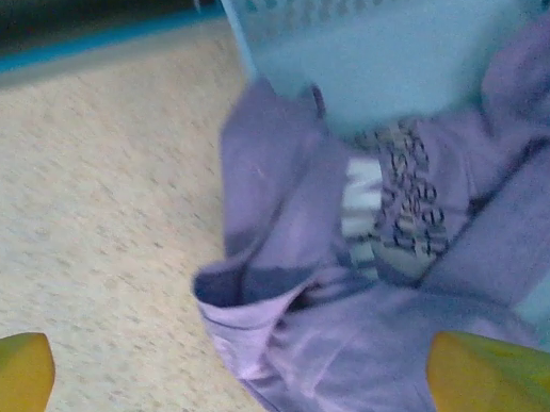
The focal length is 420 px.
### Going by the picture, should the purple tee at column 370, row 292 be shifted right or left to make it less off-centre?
left

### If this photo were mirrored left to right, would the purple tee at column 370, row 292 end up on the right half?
no

